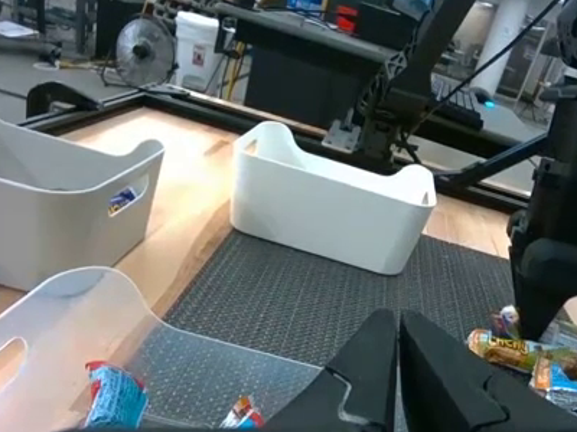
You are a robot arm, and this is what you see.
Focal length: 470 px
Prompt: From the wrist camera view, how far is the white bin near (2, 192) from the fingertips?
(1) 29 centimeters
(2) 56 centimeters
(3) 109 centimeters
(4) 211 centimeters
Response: (1)

